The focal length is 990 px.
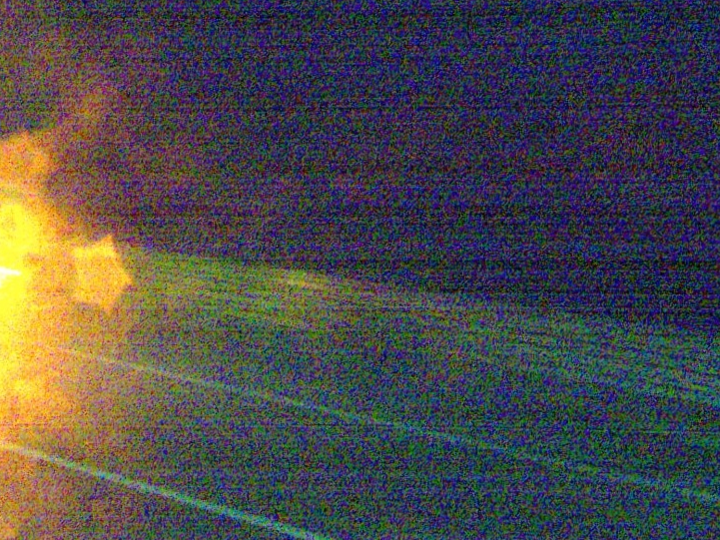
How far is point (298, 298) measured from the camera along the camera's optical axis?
43.0 feet

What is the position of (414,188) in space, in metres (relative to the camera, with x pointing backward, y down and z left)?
(-26.83, -2.12, -1.35)

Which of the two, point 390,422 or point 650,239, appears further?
point 650,239

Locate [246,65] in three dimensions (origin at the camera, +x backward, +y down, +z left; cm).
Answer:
(-2334, -473, 273)

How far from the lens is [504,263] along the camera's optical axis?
65.4 ft

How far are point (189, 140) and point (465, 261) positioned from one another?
11.8 meters

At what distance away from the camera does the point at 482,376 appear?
12514mm

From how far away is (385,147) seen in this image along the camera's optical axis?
23285 mm

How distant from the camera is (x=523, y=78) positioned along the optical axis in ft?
76.9

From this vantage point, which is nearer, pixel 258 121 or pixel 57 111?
pixel 57 111

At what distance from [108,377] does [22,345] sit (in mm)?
902

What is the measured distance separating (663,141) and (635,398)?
12.1 meters

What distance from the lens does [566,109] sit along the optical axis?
23.6m

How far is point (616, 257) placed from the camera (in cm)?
1998

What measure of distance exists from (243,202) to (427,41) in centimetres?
666

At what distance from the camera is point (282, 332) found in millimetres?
15156

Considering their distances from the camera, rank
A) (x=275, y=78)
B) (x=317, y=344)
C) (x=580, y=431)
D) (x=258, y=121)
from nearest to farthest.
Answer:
(x=580, y=431) → (x=317, y=344) → (x=258, y=121) → (x=275, y=78)

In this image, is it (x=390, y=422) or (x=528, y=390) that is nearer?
(x=390, y=422)

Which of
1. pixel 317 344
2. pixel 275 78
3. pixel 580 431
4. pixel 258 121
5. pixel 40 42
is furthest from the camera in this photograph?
pixel 275 78

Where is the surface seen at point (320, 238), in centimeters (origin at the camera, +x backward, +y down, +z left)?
(-2093, -65, 89)

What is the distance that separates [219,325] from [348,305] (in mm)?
2009

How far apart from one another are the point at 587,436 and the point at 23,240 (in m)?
6.68

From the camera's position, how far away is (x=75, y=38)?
949cm
